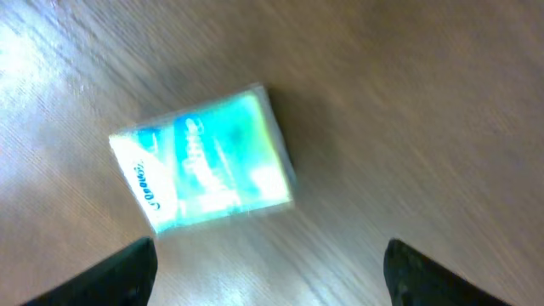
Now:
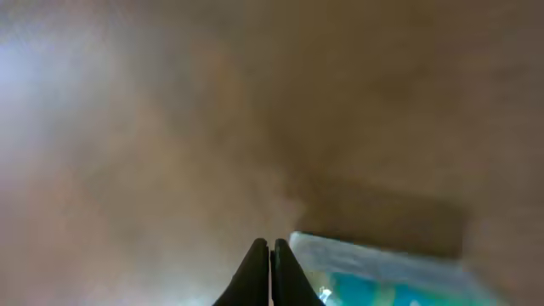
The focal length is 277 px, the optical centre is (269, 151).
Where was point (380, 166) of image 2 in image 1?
[191, 34]
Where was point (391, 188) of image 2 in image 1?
[206, 50]
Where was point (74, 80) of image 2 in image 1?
out of view
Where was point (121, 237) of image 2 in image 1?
[40, 146]
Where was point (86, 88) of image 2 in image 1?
out of view
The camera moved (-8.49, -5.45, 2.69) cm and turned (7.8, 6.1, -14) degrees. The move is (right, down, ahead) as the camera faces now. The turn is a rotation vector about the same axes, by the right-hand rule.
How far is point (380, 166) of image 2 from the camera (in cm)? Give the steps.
In image 1: (191, 34)
Lens distortion: small
Corrected for the turn = (191, 34) rotated by (-7.8, -6.1, 14) degrees = (189, 55)
Shift in x = 189 - 380 = -191 px
Pixels from centre = 189 - 269 = -80 px
Depth = (focal length * move right - pixels from centre * move ahead) / shift = (277 * (-8.49) - (-80) * 2.69) / (-191) = (-2351.73 - (-215.2)) / (-191) = -2136.53 / (-191) = 11.2 cm
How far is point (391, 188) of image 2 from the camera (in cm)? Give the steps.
In image 1: (206, 50)
Lens distortion: small
Corrected for the turn = (206, 50) rotated by (-7.8, -6.1, 14) degrees = (199, 73)
Shift in x = 199 - 391 = -192 px
Pixels from centre = 199 - 269 = -70 px
Depth = (focal length * move right - pixels from centre * move ahead) / shift = (277 * (-8.49) - (-70) * 2.69) / (-192) = (-2351.73 - (-188.3)) / (-192) = -2163.43 / (-192) = 11.3 cm
